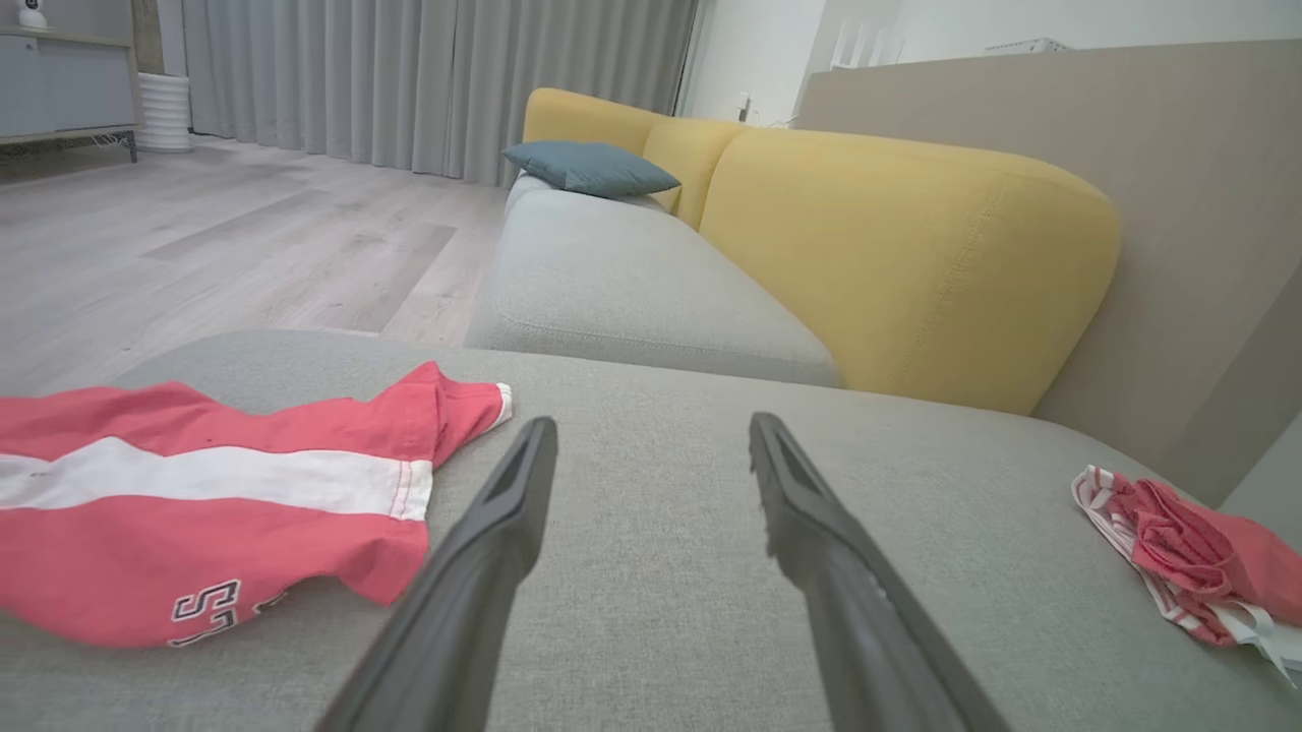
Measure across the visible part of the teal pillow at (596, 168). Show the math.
Physical size ≈ 64.8 cm
Endpoints: (503, 151), (679, 184)
Size in the image = sqrt((679 - 503)^2 + (184 - 151)^2) = 179 px
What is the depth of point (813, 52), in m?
1.689
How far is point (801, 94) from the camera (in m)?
1.752
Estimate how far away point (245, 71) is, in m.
2.897
